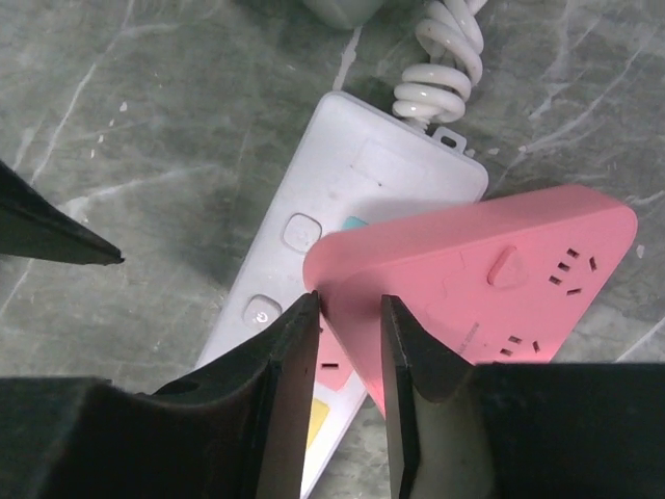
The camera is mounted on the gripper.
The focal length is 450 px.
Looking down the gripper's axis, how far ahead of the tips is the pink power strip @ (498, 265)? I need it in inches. 0.7
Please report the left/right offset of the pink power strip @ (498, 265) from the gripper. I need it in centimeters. 5.3 right
